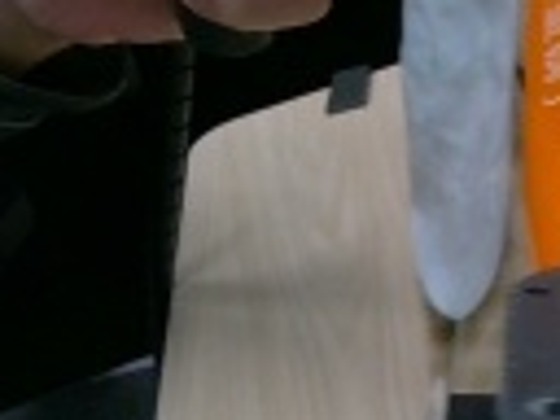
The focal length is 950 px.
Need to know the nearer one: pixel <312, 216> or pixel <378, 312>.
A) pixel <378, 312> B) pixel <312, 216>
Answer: A) pixel <378, 312>
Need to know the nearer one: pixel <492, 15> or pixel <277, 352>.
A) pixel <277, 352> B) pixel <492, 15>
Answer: B) pixel <492, 15>
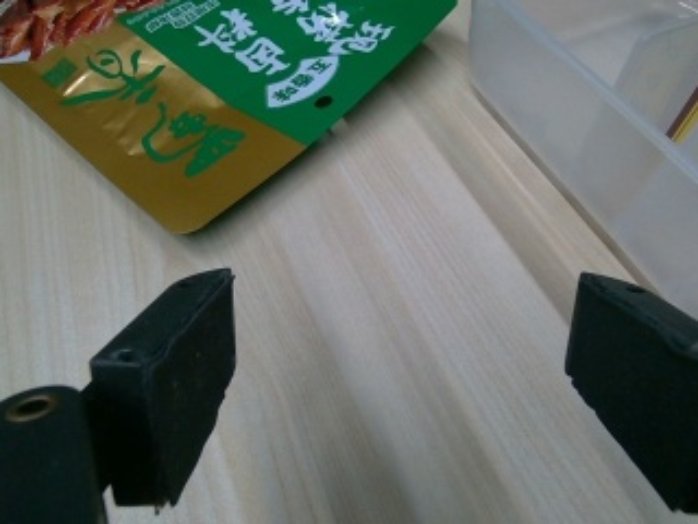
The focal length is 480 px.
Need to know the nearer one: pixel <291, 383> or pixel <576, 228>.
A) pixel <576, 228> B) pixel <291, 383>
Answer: B) pixel <291, 383>
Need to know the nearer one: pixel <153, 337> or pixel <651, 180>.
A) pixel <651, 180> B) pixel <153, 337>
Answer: B) pixel <153, 337>
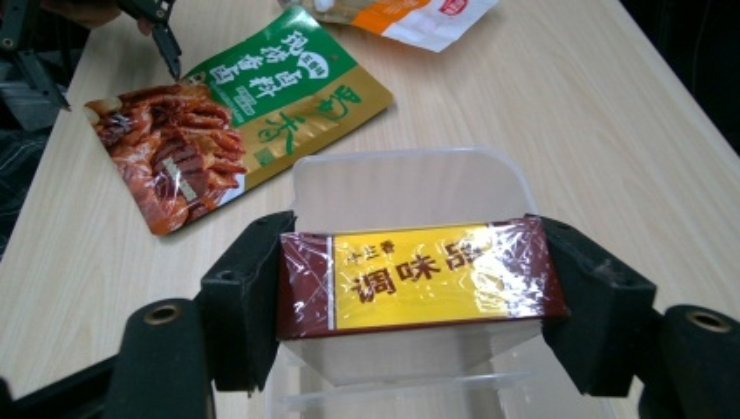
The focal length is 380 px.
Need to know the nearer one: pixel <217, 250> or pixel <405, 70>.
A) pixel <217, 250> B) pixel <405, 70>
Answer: A) pixel <217, 250>
